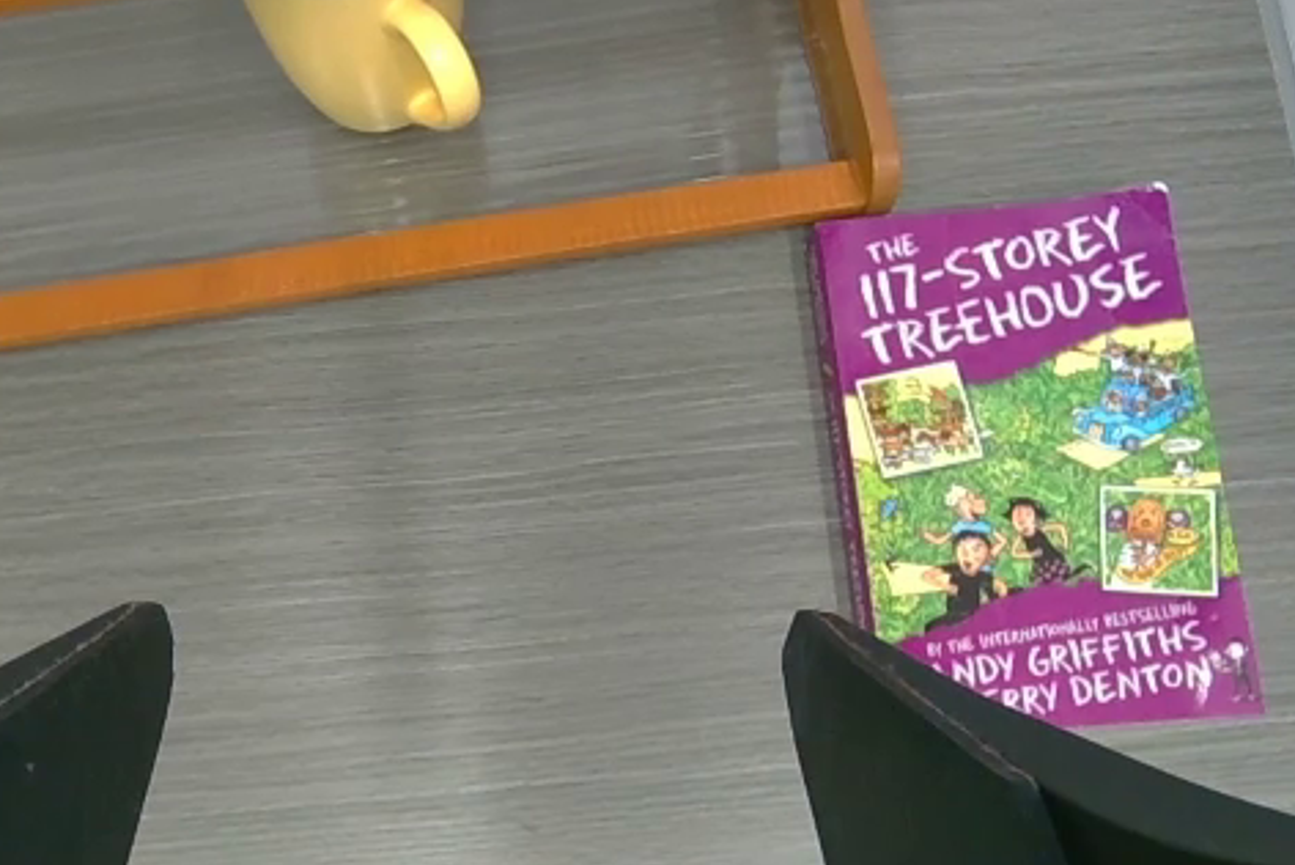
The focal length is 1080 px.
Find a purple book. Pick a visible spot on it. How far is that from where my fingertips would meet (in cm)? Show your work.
Where the fingertips would meet: at (469, 628), depth ≈ 14.9 cm
Purple book: at (1035, 446), depth ≈ 38.7 cm
Forward = object depth - fingertip depth = 38.7 - 14.9 = 23.8 cm
Right of the fingertips ≈ 20.0 cm
Down from the fingertips ≈ -3.7 cm
Total distance = √(forward² + right² + down²) = √(23.8² + 20.0² + (-3.7)²) = 31.3 cm
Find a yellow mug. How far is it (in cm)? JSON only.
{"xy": [349, 34], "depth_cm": 35.0}
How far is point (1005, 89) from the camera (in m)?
0.443
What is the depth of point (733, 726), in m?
0.396
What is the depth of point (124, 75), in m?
0.454
